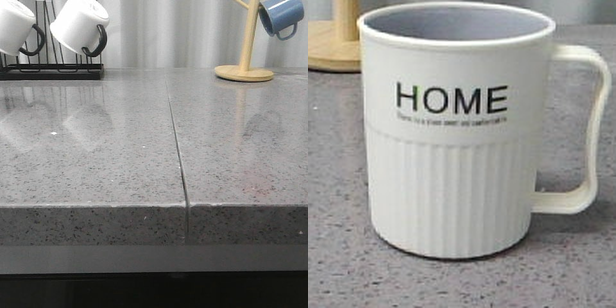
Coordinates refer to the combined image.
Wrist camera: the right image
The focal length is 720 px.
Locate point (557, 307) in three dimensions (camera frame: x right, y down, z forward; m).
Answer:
(0.038, 0.061, 0.288)

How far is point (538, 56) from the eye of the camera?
295mm

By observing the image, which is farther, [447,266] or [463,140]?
[447,266]

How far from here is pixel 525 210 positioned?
32.7cm

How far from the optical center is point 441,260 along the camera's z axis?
319mm

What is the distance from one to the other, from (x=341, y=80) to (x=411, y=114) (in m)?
0.29

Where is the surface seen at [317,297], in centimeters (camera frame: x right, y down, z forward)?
(-5.8, 5.7, 28.6)

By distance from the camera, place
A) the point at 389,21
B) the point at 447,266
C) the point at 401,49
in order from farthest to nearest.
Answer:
the point at 389,21, the point at 447,266, the point at 401,49

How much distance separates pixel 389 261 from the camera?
0.32 meters

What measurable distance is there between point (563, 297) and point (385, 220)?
85 mm

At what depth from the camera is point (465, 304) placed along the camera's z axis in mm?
286

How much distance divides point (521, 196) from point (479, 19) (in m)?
0.09

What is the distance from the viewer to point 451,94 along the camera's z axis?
285 millimetres

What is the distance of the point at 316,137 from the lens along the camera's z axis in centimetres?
44.8

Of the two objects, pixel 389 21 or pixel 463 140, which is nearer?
pixel 463 140

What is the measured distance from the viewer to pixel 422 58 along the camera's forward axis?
0.28 meters

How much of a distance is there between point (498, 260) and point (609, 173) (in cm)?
12.2
